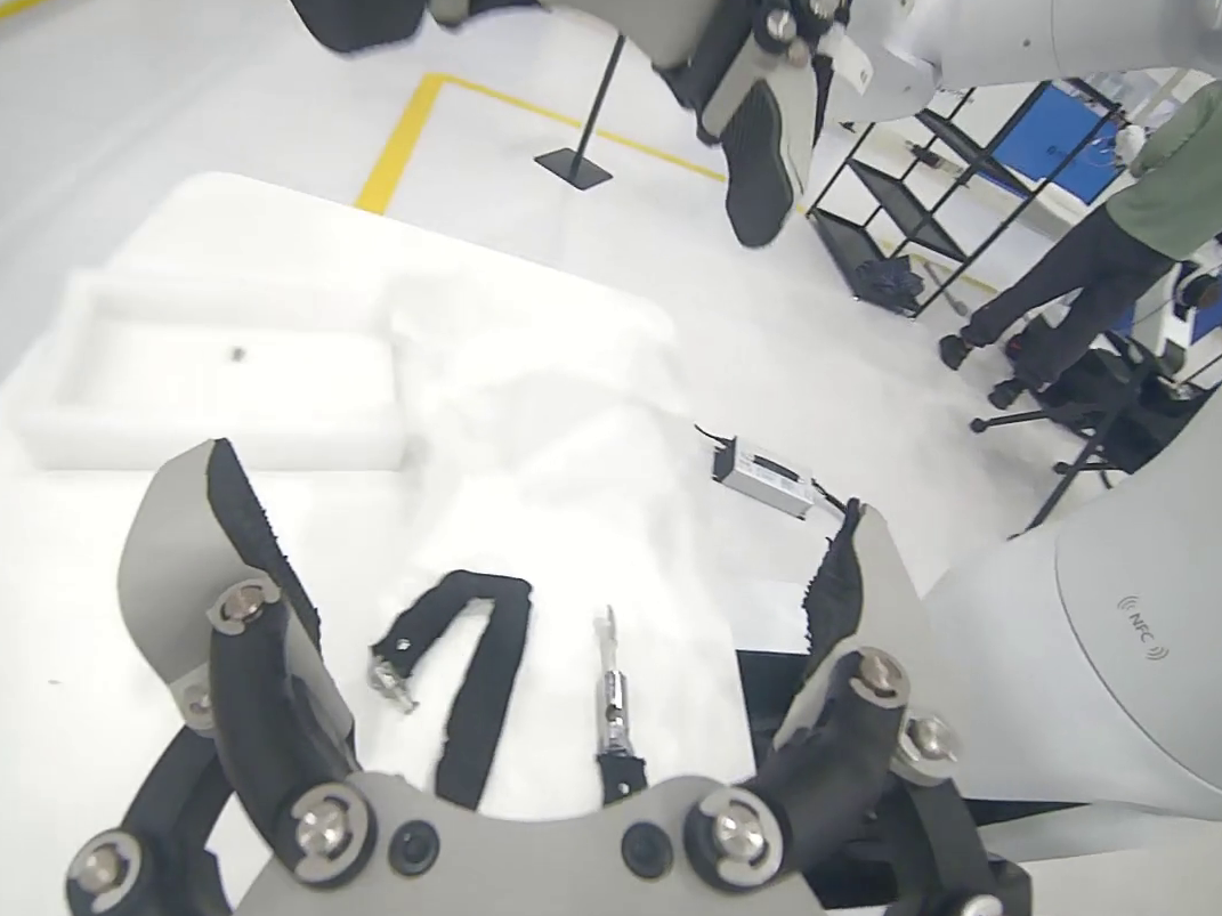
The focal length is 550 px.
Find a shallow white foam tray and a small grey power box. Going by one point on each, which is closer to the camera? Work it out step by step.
Shallow white foam tray: at (150, 365), depth ≈ 41.7 cm
Small grey power box: at (743, 469), depth ≈ 146.1 cm
Depths: 41.7 < 146.1
Closer: shallow white foam tray
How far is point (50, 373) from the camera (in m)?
0.362
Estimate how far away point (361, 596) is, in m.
0.381
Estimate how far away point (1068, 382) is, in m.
2.359
